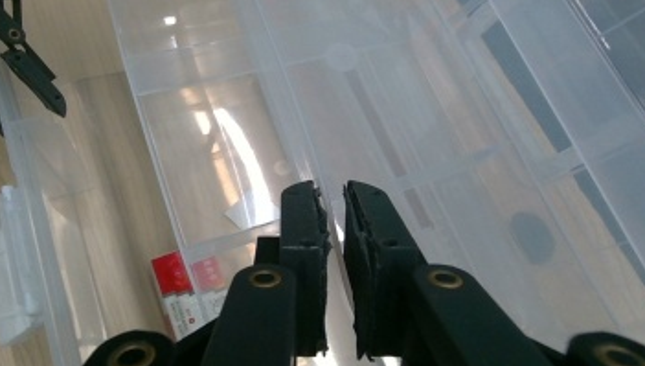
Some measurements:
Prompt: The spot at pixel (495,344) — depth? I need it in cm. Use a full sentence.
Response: The depth of the spot at pixel (495,344) is 5.5 cm.

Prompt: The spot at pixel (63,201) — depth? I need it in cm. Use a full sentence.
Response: The depth of the spot at pixel (63,201) is 27.0 cm.

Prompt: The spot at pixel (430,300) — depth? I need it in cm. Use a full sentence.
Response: The depth of the spot at pixel (430,300) is 6.4 cm.

